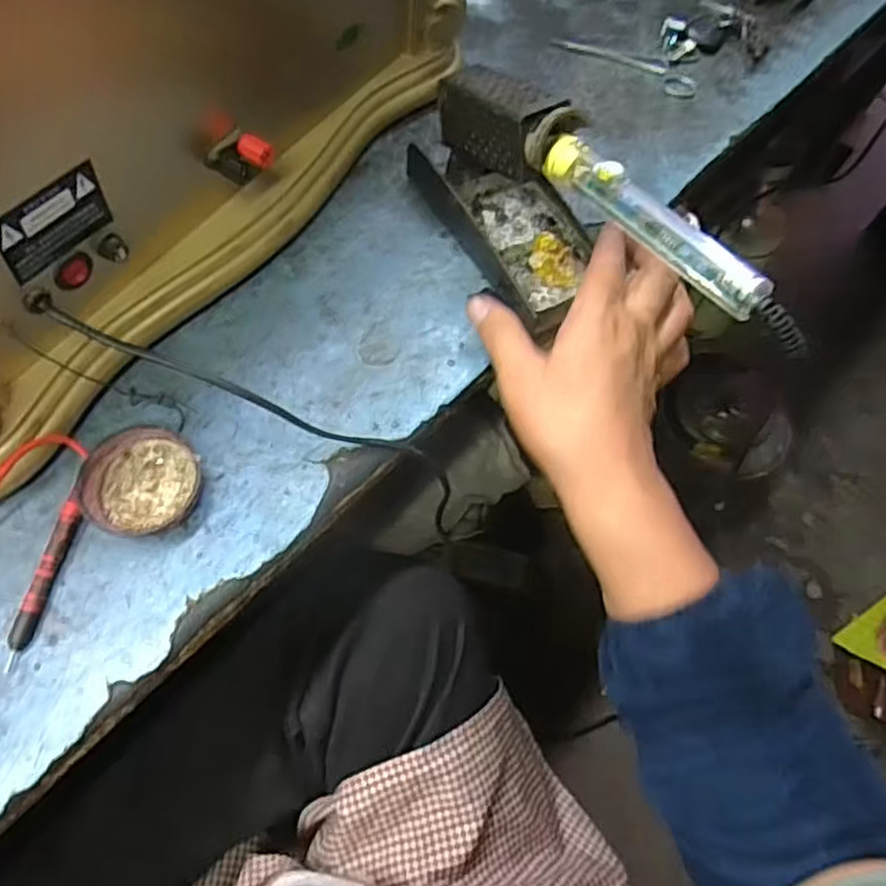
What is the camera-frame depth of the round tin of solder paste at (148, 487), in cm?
39.1
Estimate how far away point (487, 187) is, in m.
0.408
